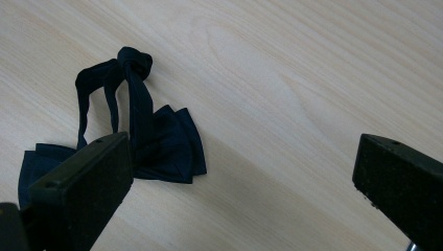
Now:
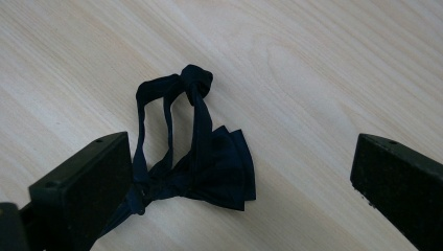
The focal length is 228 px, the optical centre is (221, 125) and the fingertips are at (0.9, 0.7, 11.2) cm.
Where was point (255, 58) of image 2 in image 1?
[195, 39]
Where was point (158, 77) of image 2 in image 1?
[97, 64]
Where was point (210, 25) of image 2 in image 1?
[149, 12]
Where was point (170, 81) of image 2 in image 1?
[109, 66]
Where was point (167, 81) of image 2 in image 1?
[107, 66]
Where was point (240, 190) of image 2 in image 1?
[188, 165]
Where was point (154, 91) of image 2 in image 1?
[96, 78]
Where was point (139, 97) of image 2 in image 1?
[79, 85]
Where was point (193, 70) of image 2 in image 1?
[129, 52]
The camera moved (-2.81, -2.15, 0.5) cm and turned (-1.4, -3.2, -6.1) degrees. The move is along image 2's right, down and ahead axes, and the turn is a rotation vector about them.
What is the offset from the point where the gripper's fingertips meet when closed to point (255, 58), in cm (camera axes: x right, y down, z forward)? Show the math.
Same point in image 1: (195, 39)
Lens distortion: small
Corrected for the turn = (195, 39) rotated by (1.4, 3.2, 6.1) degrees = (217, 31)
Shift in x = 217 - 255 = -38 px
Pixels from centre = 217 - 221 = -4 px
Depth = (focal length · move right - pixels from centre · move ahead) / shift = (228 · (-2.81) - (-4) · 0.5) / (-38) = (-640.68 - (-2)) / (-38) = -638.68 / (-38) = 16.8 cm
Right of the camera = (x - centre x) · depth / focal length = (255 - 221) · 16.8 / 228 = 2.5 cm
Down from the camera = (y - centre y) · depth / focal length = (58 - 125) · 16.8 / 228 = -4.9 cm
From the fingertips = (right, down, depth) - fingertips = (2.5, -4.9, 16.8) - (0.9, 0.7, 11.2) = (1.6, -5.6, 5.6) cm
Between the fingers? no
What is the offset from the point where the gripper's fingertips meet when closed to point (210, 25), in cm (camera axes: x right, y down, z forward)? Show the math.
Same point in image 1: (149, 12)
Lens distortion: small
Corrected for the turn = (149, 12) rotated by (1.4, 3.2, 6.1) degrees = (175, 0)
Shift in x = 175 - 210 = -35 px
Pixels from centre = 175 - 221 = -46 px
Depth = (focal length · move right - pixels from centre · move ahead) / shift = (228 · (-2.81) - (-46) · 0.5) / (-35) = (-640.68 - (-23)) / (-35) = -617.68 / (-35) = 17.6 cm
Right of the camera = (x - centre x) · depth / focal length = (210 - 221) · 17.6 / 228 = -0.8 cm
Down from the camera = (y - centre y) · depth / focal length = (25 - 125) · 17.6 / 228 = -7.7 cm
From the fingertips = (right, down, depth) - fingertips = (-0.8, -7.7, 17.6) - (0.9, 0.7, 11.2) = (-1.7, -8.4, 6.4) cm
Between the fingers? no
